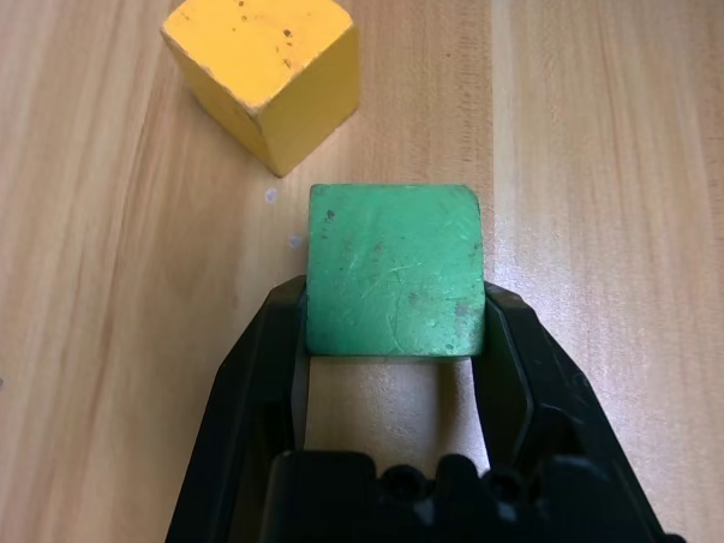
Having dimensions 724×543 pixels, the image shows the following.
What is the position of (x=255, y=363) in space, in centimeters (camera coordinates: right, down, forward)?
(-1.9, 1.6, 8.3)

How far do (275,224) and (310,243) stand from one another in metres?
0.049

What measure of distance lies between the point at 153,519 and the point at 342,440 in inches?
2.20

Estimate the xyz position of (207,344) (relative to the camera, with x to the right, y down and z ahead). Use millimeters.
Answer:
(-46, 22, 141)

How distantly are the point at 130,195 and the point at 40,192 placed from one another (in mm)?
31

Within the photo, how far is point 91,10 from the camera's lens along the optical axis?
177 mm

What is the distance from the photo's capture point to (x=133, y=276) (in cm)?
14.7

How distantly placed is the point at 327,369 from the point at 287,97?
0.076 meters

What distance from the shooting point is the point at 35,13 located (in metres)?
0.177

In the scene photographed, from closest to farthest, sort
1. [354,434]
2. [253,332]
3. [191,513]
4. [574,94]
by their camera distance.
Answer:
[191,513]
[253,332]
[354,434]
[574,94]

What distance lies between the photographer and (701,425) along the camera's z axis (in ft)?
0.421

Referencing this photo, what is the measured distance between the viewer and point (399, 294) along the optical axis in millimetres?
101

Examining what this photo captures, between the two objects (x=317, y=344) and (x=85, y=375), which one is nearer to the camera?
(x=317, y=344)

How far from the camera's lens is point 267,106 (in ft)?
0.395

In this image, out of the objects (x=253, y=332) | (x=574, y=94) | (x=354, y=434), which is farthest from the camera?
(x=574, y=94)

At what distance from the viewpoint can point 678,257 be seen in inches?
5.57

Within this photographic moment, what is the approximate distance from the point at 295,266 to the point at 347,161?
3.9 centimetres

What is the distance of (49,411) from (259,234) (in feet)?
0.263

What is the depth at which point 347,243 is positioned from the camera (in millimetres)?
104

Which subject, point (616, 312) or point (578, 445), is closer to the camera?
point (578, 445)

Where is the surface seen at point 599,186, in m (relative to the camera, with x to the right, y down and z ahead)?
(0.075, -0.027, 0.149)

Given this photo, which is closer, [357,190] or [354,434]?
[357,190]

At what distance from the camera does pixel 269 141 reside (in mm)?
132
